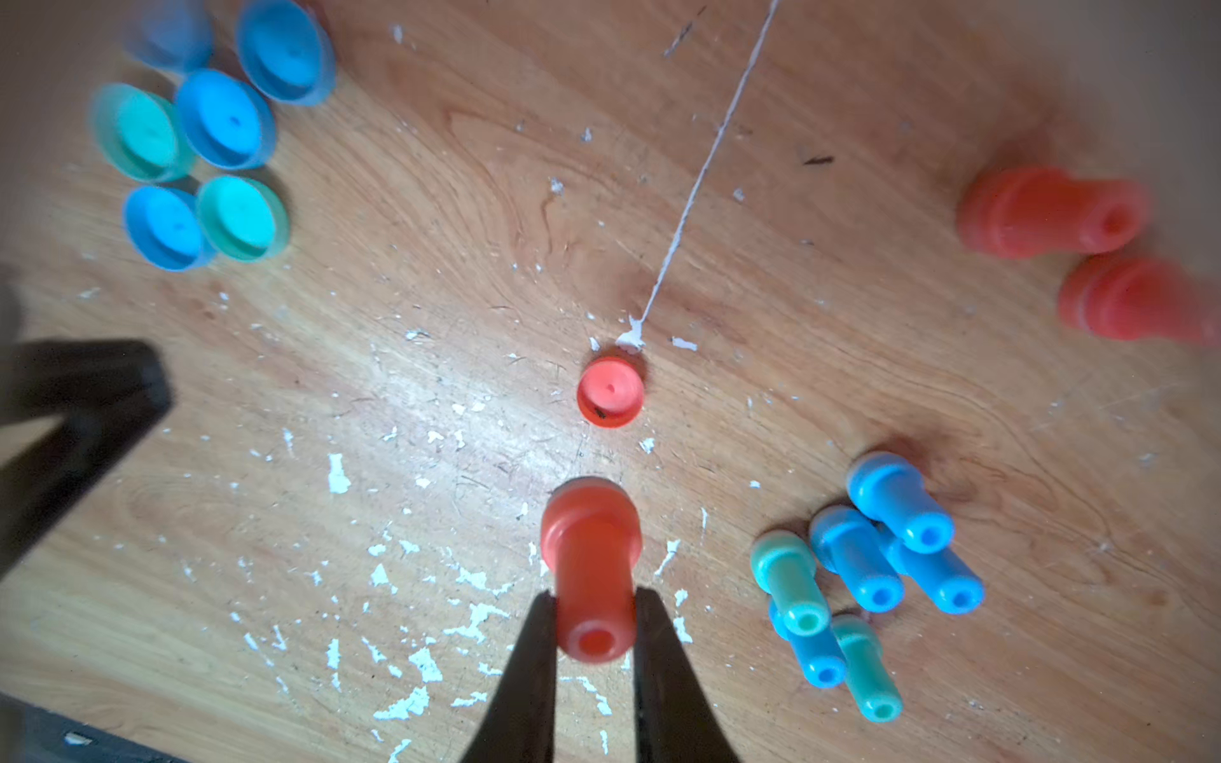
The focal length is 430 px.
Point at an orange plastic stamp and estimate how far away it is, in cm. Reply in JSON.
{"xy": [1027, 213], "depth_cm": 12.8}
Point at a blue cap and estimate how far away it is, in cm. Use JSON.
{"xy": [286, 54], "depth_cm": 13.5}
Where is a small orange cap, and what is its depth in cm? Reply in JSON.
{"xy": [612, 388], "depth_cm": 16.9}
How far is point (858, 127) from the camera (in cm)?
14.0
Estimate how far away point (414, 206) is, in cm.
15.1
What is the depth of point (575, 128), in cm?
14.2
